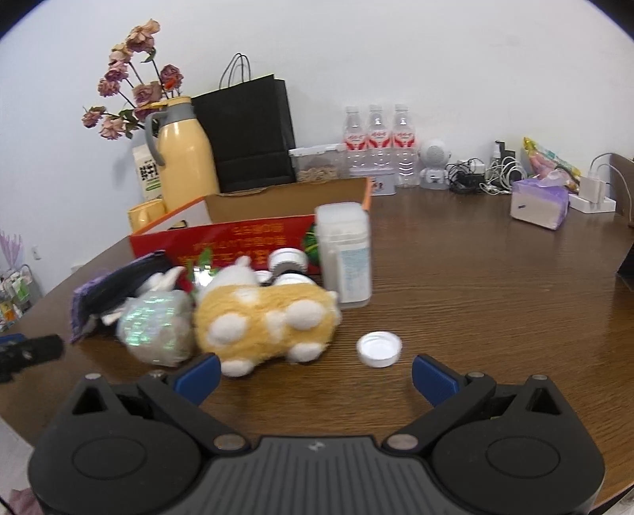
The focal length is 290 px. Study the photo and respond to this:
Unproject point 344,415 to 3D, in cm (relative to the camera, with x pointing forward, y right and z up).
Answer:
(16.7, 1.6, -7.8)

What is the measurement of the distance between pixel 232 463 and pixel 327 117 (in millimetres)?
807

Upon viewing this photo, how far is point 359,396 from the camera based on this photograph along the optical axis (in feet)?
0.583

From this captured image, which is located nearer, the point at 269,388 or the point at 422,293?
the point at 269,388

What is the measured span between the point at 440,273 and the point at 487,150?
0.611 meters

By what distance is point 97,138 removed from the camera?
773mm

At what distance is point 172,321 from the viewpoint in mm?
200

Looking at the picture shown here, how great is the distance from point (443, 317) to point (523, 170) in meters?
0.629

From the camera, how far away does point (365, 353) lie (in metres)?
0.199

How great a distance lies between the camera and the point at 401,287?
0.946 ft

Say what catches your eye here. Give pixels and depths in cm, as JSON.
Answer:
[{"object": "white cap", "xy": [379, 349], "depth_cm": 20.2}, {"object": "yellow-and-white plush toy", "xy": [266, 317], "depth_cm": 19.1}, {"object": "shiny plastic bag", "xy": [157, 325], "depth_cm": 19.2}, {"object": "tissue pack", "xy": [539, 204], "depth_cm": 38.7}, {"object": "translucent canister", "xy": [347, 254], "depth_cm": 23.8}, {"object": "red cardboard box", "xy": [238, 238], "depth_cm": 32.0}]

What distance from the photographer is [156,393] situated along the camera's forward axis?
7.2 cm

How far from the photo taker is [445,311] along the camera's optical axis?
243mm

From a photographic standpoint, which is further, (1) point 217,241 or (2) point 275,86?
(2) point 275,86

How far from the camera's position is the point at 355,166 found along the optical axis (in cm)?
68.8

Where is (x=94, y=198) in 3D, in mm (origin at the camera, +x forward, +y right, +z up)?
(900, -905, 356)

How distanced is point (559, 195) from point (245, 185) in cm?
70.1

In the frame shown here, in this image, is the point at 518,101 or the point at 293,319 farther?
the point at 518,101
